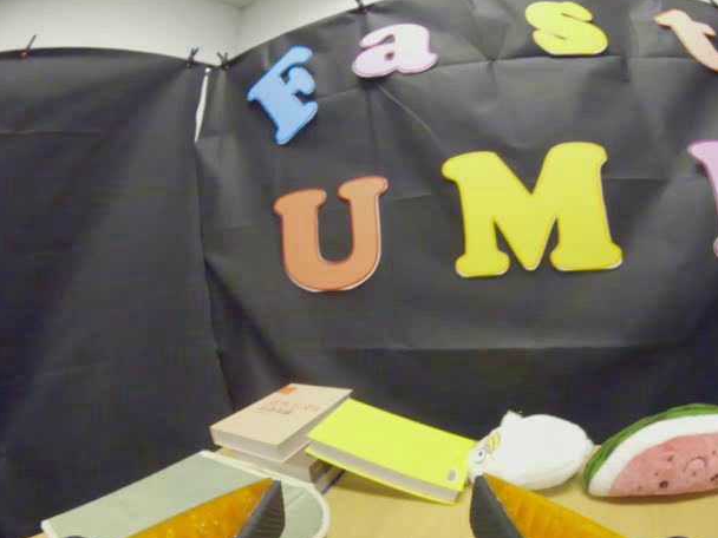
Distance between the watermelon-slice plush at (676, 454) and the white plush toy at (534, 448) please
Looks like 219 millimeters.
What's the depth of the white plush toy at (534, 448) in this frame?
Depth: 435 millimeters.
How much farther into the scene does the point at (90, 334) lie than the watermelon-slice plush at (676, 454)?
The point at (90, 334) is farther by 533 millimeters.
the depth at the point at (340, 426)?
Its depth is about 581 millimeters.
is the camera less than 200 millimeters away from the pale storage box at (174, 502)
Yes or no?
no
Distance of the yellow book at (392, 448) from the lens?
It's roughly 531 millimeters from the lens.
